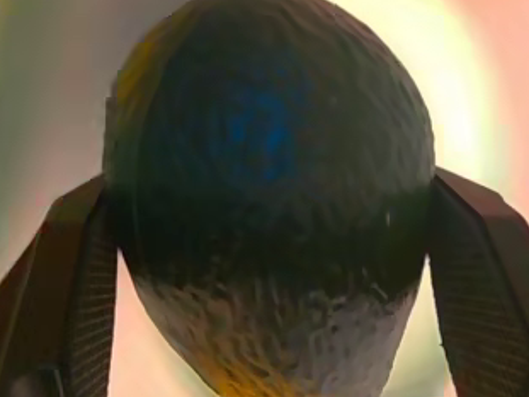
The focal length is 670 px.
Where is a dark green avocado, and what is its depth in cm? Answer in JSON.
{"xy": [269, 138], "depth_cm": 9.5}
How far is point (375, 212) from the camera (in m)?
0.099
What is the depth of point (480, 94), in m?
0.294
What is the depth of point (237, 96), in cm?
9.7
